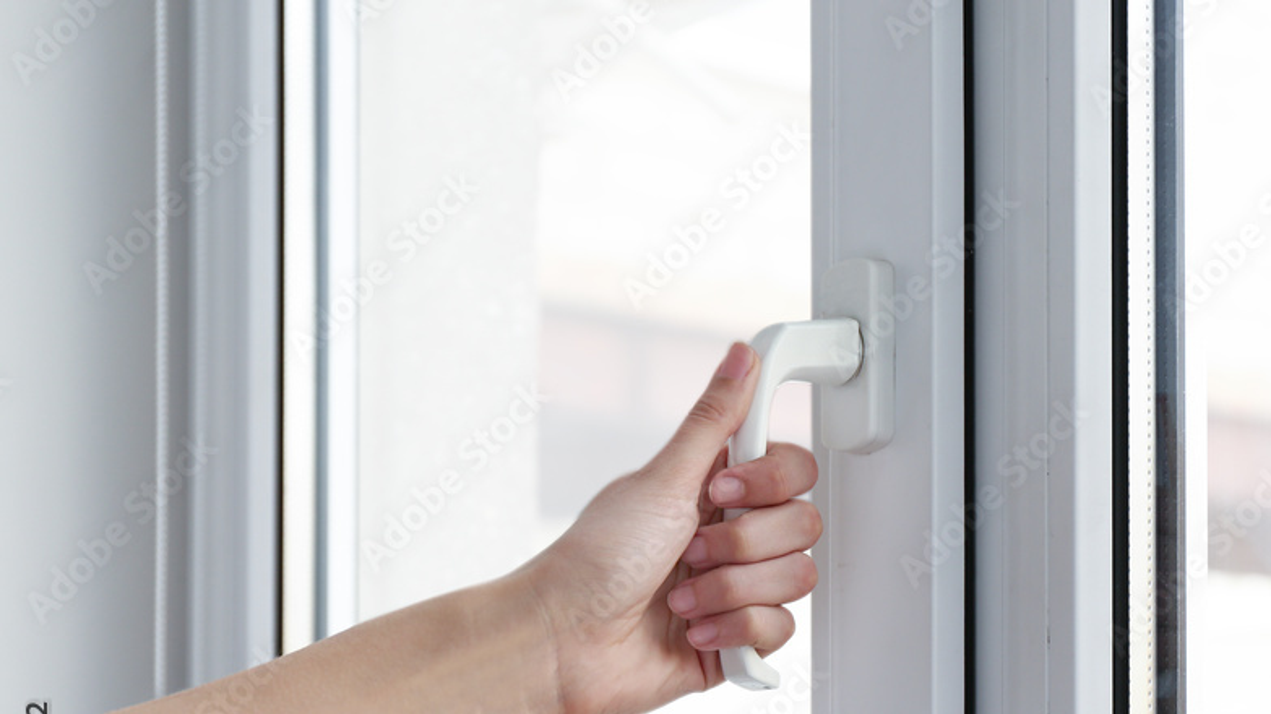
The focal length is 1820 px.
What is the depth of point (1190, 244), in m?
0.604
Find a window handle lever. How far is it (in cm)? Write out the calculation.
Pixel: (841, 390)
Endpoints: (734, 682), (867, 260)
Span in the image = √((867 - 734)² + (682 - 260)²) = 442 px
Actual span ≈ 15.5 cm
Depth = focal length · actual span / span in the image = 1820 · 15.5 / 442 = 63.8 cm
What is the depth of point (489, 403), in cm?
89.4
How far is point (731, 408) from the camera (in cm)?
63.5
